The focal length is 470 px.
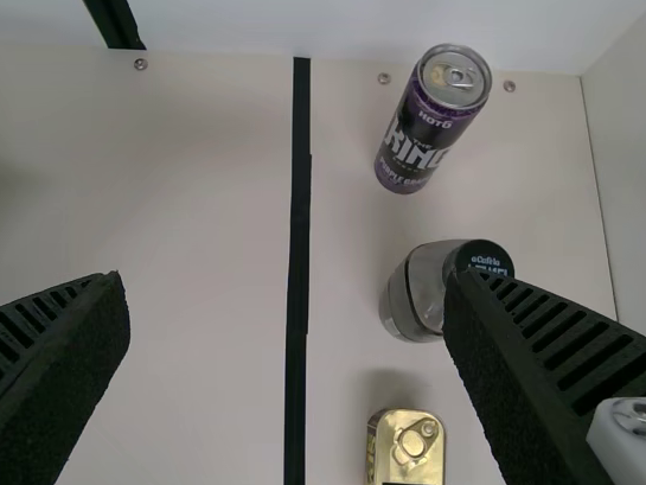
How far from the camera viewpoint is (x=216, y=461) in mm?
382

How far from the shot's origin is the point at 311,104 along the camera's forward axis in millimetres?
487

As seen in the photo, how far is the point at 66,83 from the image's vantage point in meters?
0.471

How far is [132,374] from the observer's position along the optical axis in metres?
0.396

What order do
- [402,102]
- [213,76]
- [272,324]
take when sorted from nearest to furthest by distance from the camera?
[402,102]
[272,324]
[213,76]

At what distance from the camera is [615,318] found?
451 mm

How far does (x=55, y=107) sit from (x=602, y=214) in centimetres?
56.8

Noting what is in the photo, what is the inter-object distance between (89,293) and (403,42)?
1.503ft

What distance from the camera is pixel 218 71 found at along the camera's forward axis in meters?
0.490

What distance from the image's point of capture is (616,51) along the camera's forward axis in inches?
18.59

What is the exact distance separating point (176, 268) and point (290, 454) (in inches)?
7.60

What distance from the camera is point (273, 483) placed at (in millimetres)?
381

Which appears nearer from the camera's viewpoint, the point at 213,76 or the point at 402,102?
the point at 402,102

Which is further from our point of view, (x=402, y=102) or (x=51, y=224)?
(x=51, y=224)

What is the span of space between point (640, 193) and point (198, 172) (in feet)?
1.376

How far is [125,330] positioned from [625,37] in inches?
21.30

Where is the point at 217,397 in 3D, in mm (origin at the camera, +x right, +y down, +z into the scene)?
(-91, 134, 397)

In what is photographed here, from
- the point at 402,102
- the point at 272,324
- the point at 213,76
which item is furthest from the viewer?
the point at 213,76

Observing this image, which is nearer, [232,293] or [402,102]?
[402,102]

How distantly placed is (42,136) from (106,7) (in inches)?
5.44

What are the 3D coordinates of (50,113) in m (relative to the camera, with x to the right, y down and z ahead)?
(-0.271, -0.129, 0.460)

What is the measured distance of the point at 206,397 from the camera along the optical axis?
396 millimetres

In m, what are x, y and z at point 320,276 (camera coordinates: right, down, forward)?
(-0.002, 0.032, 0.435)
